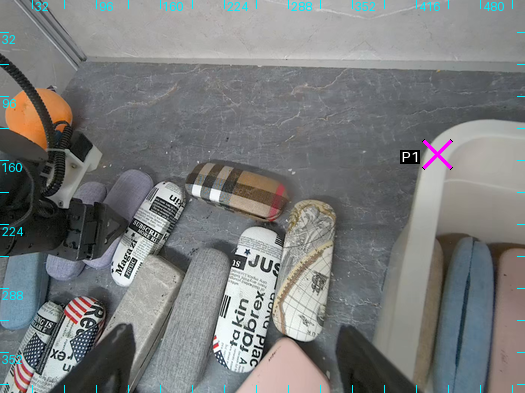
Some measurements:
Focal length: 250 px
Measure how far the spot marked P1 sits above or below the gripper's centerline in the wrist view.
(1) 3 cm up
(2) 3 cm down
1
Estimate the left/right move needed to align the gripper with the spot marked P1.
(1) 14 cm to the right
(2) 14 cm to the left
1
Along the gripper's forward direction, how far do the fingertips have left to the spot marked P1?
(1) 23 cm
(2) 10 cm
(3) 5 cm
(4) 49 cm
2
